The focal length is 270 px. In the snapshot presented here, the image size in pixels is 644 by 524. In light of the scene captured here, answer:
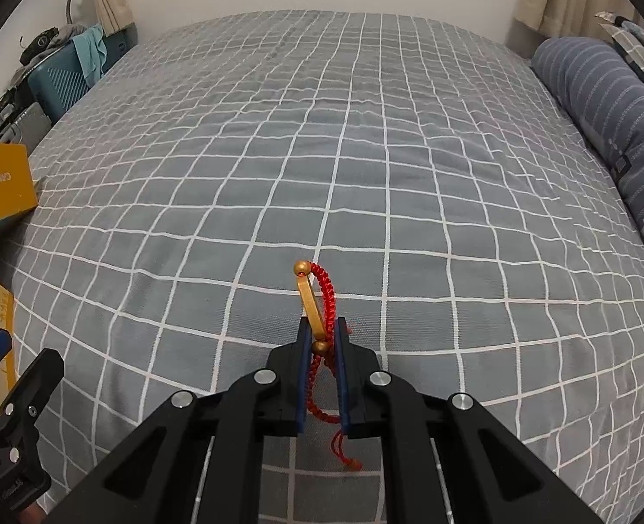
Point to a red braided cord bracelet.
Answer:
(320, 299)

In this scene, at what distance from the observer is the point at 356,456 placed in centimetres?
11.5

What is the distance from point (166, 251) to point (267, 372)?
0.533 ft

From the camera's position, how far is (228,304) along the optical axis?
0.16 meters

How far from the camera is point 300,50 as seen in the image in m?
0.45

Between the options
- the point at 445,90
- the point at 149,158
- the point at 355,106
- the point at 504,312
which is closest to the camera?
the point at 504,312

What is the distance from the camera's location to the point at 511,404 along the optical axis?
124 millimetres

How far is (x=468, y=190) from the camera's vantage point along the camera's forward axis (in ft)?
0.76

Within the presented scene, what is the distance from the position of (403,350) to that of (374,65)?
20.01 inches

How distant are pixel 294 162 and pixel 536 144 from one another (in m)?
0.40

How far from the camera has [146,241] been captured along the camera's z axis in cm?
19.1

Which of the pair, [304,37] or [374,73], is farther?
[304,37]

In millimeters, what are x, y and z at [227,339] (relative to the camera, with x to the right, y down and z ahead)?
(-57, 47, 151)

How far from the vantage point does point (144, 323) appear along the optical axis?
15.4cm

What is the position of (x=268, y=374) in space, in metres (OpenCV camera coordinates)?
(-0.016, 0.033, 0.071)

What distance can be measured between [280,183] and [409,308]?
15.0cm

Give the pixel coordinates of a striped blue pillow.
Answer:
[600,96]

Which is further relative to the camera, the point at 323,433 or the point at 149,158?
the point at 149,158

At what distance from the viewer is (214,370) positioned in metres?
0.14

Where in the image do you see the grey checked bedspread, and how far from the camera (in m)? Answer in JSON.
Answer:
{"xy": [362, 152], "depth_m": 0.254}
